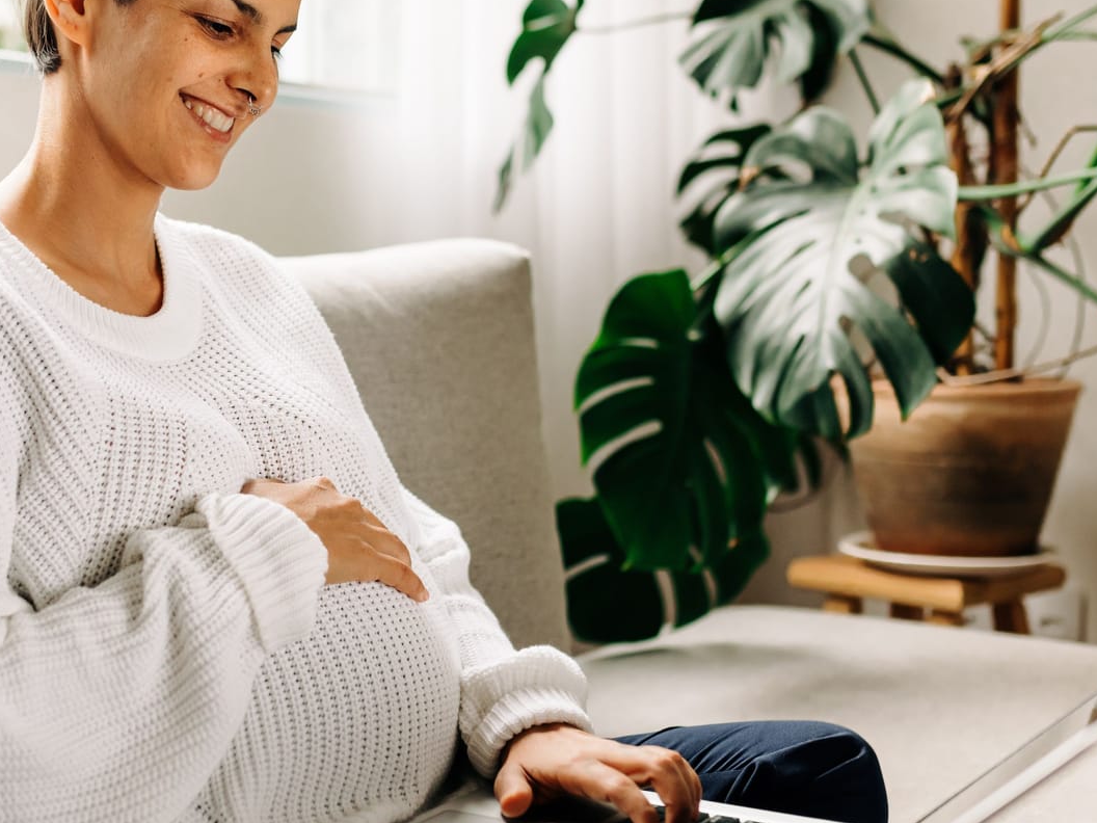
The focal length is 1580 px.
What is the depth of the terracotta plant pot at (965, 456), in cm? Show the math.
Edge pixels: (849, 445), (1066, 445)
Real span ≈ 27.9 cm
Span in pixels = 1066 − 849 = 217 px
Depth = focal length × real span / span in pixels = 1580 × 27.9 / 217 = 203.1 cm
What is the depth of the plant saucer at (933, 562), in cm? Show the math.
Edge pixels: (837, 544), (1057, 562)
Real span ≈ 28.6 cm
Span in pixels = √((1057 − 837)² + (562 − 544)²) = 221 px
Depth = focal length × real span / span in pixels = 1580 × 28.6 / 221 = 204.5 cm
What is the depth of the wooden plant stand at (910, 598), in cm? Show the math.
Edge pixels: (787, 570), (1065, 582)
Real span ≈ 37.1 cm
Span in pixels = √((1065 − 787)² + (582 − 570)²) = 278 px
Depth = focal length × real span / span in pixels = 1580 × 37.1 / 278 = 210.9 cm
